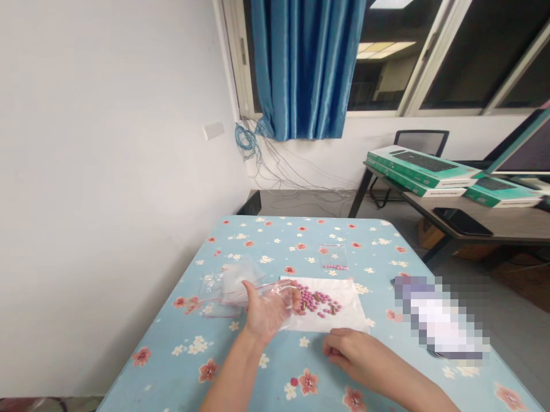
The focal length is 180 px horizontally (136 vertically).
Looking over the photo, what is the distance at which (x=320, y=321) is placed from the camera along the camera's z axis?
1.114ft

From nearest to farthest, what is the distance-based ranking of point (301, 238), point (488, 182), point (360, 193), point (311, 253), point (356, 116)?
point (311, 253) → point (301, 238) → point (488, 182) → point (360, 193) → point (356, 116)

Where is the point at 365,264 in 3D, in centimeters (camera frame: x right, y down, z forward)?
(23.0, 20.0, 46.1)

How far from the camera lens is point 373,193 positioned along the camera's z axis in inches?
85.83

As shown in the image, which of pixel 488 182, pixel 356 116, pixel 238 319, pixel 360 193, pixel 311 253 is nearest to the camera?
pixel 238 319

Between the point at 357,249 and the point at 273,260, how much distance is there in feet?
0.779

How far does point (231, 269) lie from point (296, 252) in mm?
182

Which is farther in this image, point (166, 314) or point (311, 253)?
point (311, 253)

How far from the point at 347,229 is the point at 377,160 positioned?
25.53 inches

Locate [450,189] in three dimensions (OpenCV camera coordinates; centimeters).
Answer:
(63.5, -7.9, 65.5)

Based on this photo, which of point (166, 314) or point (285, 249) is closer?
point (166, 314)

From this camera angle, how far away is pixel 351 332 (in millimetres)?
277

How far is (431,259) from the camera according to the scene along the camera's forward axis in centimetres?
57.7

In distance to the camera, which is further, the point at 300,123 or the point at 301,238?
the point at 300,123

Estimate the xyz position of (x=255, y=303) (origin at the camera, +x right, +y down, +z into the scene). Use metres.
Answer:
(-0.033, 0.216, 0.301)

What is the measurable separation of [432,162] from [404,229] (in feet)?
3.261

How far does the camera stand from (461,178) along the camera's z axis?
0.639 m

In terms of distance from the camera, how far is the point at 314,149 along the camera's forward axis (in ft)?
6.341

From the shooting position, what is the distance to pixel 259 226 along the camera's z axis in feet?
2.033

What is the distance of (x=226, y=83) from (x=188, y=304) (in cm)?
180.8

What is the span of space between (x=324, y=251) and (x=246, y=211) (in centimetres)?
93.4

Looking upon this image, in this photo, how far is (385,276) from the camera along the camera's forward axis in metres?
0.427

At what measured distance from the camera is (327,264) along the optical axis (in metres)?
0.465
